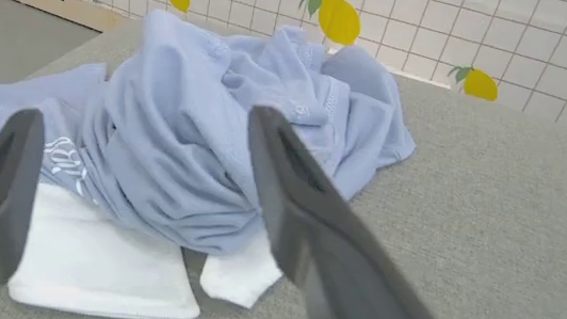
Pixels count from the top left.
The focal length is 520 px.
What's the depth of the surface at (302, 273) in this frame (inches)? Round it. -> It's 4 inches away.
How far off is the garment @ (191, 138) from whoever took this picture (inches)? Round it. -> The garment @ (191, 138) sits about 10 inches away.
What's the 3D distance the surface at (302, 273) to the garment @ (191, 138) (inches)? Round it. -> It's about 6 inches.
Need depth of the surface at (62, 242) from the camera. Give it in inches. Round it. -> It's roughly 10 inches from the lens.
